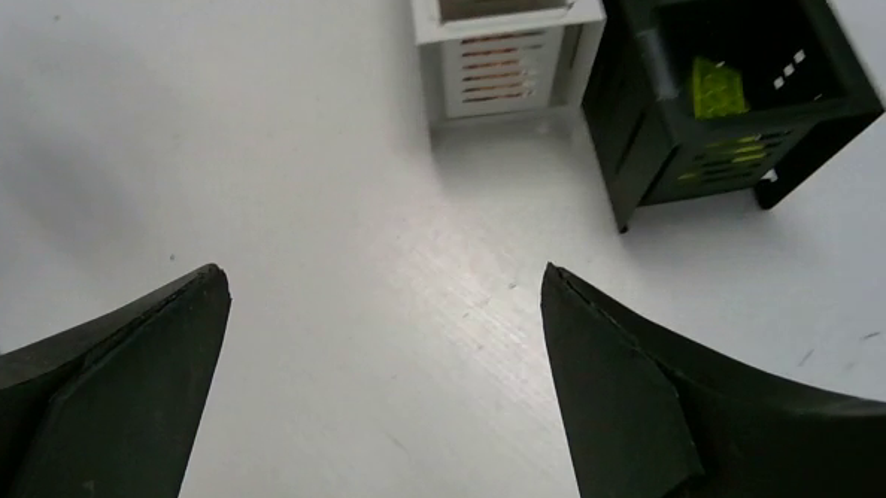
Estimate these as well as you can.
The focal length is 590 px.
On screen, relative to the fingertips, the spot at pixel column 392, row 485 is lower.
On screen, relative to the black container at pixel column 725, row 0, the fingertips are lower.
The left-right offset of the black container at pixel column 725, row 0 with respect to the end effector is 0.183 meters to the right.
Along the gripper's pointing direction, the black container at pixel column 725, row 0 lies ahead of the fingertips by 0.219 meters.
